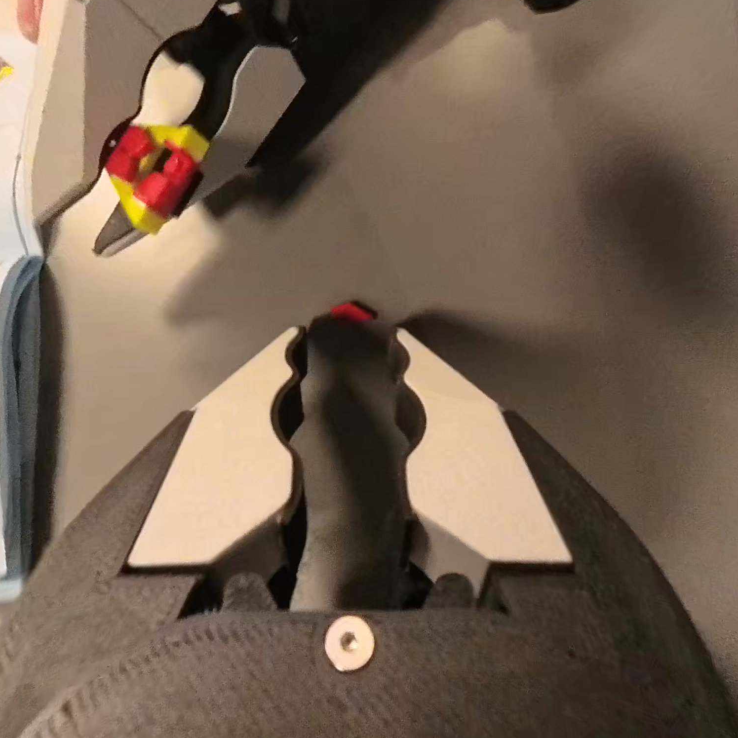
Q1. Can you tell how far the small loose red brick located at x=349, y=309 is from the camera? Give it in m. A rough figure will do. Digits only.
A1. 0.16

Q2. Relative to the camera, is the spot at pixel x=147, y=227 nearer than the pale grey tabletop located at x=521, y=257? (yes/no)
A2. yes

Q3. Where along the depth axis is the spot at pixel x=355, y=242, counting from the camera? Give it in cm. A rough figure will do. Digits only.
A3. 17

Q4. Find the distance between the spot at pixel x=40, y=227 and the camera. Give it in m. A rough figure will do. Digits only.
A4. 0.17

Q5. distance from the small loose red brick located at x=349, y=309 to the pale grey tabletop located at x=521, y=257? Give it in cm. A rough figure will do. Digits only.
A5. 7

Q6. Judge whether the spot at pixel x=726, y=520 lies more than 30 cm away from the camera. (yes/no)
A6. no

